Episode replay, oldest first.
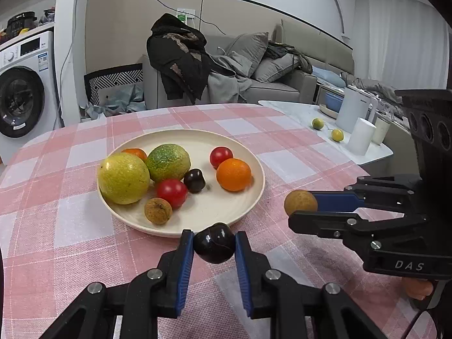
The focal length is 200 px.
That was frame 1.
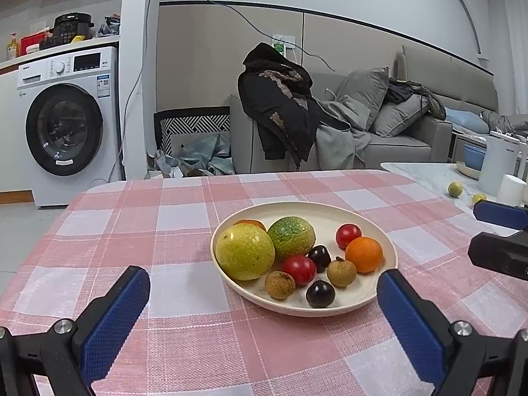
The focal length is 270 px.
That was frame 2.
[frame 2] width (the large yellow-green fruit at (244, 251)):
4.7 cm
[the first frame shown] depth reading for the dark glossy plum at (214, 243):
11.6 cm
